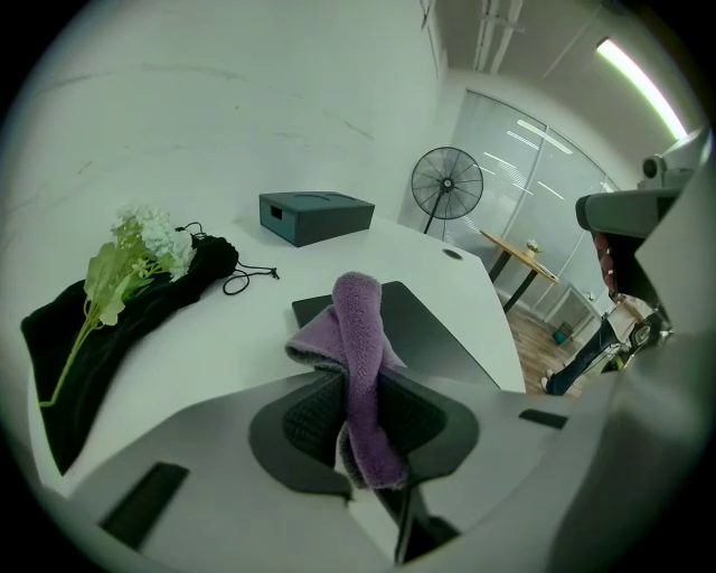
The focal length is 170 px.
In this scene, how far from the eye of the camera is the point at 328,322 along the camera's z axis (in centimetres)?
10.7

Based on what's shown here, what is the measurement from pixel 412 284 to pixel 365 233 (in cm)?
21.1

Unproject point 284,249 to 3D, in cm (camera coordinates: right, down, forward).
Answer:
(-12.9, -6.6, 27.7)

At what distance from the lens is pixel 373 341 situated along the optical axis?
96 mm

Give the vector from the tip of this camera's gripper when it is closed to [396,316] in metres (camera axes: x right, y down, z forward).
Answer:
(0.034, -0.021, 0.073)

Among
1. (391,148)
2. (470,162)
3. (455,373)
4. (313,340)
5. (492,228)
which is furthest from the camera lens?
(492,228)

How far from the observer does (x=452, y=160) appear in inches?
54.10

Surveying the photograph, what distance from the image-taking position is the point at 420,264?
1.127 feet

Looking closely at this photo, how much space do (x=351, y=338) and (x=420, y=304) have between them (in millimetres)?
135

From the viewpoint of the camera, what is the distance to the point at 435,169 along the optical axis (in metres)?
1.504

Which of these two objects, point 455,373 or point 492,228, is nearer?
point 455,373

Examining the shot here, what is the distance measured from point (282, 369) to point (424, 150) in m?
2.479

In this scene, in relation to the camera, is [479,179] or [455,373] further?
[479,179]

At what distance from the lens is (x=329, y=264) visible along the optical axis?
267mm

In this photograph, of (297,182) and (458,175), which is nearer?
(297,182)

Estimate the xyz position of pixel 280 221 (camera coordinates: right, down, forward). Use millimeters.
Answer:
(-147, -124, 289)

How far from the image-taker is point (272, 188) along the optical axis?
0.366 metres

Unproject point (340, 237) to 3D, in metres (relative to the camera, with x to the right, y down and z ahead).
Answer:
(-0.039, -0.109, 0.364)

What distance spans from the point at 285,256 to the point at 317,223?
0.088 metres

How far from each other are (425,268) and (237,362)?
0.341 meters

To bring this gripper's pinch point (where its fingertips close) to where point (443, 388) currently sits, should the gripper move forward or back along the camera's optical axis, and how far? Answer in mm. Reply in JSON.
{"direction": "back", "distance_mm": 45}

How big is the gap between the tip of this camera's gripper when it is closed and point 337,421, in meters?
0.042

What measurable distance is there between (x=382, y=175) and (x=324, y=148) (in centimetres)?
59.7

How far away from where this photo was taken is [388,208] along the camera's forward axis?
1.342 metres

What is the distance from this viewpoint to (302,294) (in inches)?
7.88

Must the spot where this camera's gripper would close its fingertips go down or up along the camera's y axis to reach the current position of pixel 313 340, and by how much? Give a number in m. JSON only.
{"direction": "up", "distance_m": 0.019}

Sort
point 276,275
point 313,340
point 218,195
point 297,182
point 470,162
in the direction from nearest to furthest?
point 313,340, point 276,275, point 218,195, point 297,182, point 470,162
